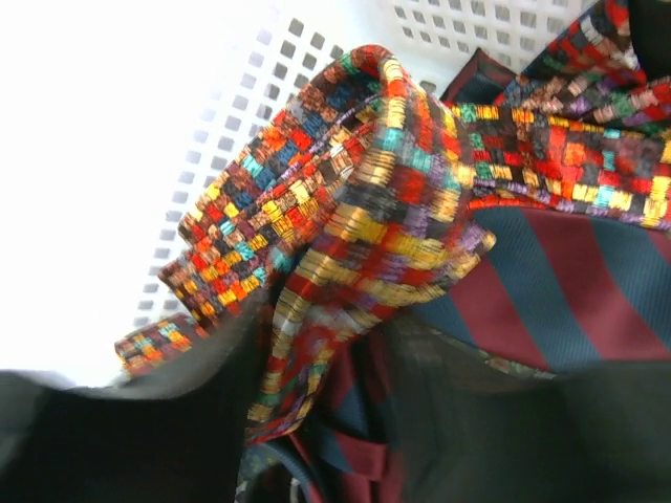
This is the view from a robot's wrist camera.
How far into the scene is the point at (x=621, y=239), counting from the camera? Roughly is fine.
0.15 metres
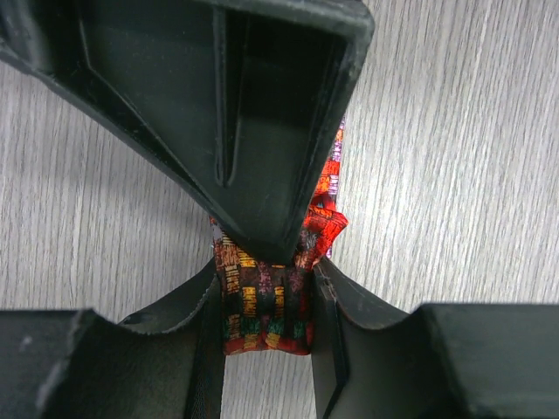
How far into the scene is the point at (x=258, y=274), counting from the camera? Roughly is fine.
0.12 metres
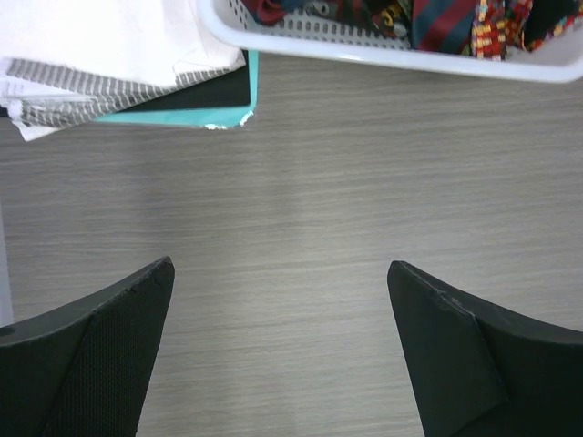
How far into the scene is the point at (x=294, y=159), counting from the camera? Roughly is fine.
0.40 metres
